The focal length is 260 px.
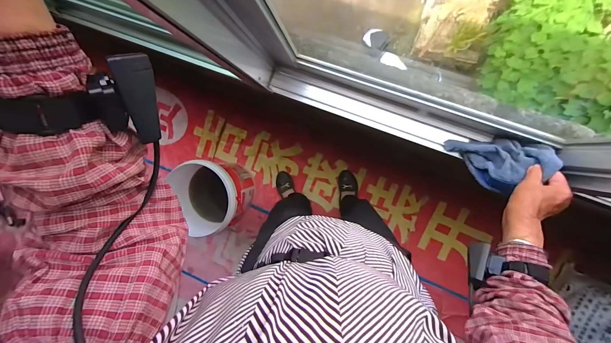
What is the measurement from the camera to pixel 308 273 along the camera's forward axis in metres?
0.28

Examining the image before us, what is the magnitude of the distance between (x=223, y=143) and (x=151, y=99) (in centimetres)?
113.6

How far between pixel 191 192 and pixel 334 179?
66.7 cm

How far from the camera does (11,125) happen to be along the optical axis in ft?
0.61

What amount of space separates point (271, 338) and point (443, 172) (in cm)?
120.8

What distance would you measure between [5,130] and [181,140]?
1251mm

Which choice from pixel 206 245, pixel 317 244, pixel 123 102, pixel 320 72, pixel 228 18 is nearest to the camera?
pixel 123 102

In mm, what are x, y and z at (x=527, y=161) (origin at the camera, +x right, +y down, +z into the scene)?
(416, -18, 490)

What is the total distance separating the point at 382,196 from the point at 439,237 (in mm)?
326

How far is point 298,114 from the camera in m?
1.22

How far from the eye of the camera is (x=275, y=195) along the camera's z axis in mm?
1308

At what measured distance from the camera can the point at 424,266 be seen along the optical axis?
1.26 meters

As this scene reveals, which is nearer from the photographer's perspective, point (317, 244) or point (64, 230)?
point (64, 230)

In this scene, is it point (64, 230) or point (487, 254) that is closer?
point (64, 230)

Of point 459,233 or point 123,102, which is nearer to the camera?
point 123,102

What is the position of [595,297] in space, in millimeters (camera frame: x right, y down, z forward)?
(1140, 494, 1029)

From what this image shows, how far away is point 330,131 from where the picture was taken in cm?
122.9

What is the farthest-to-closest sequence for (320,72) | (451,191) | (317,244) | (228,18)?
1. (451,191)
2. (320,72)
3. (228,18)
4. (317,244)

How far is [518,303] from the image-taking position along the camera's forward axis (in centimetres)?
33.5

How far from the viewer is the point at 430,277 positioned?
1238mm

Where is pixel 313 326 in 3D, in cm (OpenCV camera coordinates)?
(0.7, 12.7, 21.4)

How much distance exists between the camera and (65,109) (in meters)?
0.19

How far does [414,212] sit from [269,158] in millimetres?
744
